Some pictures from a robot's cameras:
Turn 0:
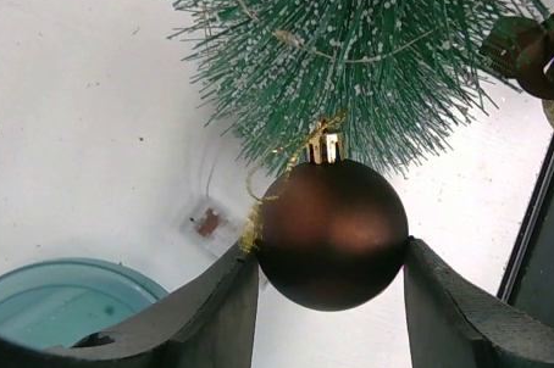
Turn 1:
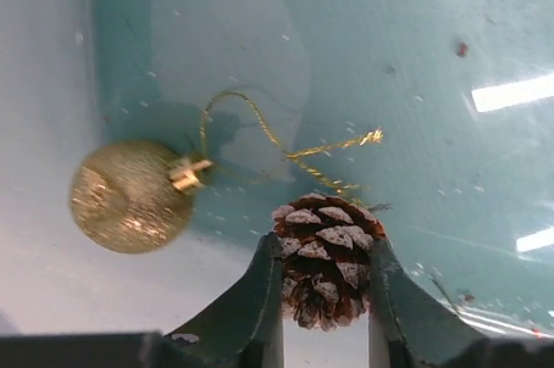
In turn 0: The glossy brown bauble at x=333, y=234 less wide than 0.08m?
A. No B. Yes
B

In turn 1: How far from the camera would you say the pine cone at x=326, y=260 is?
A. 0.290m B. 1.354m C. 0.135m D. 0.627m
C

